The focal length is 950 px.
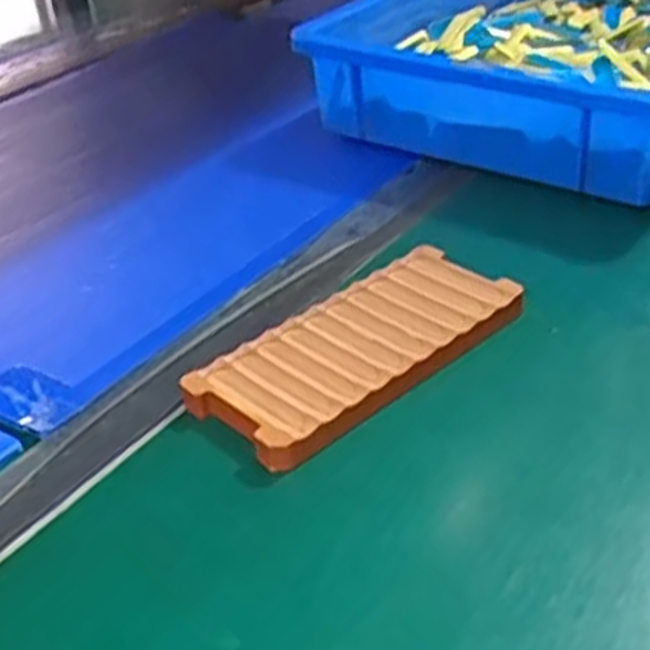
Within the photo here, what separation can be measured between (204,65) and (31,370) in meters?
0.620

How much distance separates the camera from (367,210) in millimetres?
621

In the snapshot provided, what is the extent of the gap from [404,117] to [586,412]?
30.1 cm

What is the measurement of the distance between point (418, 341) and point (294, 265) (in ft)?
0.417

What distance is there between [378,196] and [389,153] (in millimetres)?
66

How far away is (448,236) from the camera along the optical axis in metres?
0.589

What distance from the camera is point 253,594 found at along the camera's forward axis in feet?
1.185

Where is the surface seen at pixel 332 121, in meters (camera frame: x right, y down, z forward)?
(0.006, -0.152, 0.713)

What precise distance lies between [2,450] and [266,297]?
16.9 cm

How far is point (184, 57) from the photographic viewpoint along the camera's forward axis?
101.3 cm

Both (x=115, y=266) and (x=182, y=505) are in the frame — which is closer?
(x=182, y=505)

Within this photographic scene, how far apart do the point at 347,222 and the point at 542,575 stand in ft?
0.995

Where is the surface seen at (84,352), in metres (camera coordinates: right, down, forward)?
(-0.126, 0.015, 0.501)

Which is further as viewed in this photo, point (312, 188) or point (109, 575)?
point (312, 188)

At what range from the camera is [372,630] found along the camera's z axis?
345 millimetres

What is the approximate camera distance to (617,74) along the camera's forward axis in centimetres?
68.8

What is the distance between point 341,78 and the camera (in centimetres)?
68.0

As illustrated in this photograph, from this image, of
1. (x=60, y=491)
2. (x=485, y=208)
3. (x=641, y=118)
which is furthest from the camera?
(x=485, y=208)

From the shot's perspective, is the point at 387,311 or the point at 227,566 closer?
the point at 227,566

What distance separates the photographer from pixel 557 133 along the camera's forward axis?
0.596m

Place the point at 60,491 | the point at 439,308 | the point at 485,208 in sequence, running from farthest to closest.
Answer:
1. the point at 485,208
2. the point at 439,308
3. the point at 60,491

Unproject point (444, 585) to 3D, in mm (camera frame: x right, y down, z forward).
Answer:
(46, 101, 363)

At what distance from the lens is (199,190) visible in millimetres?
667
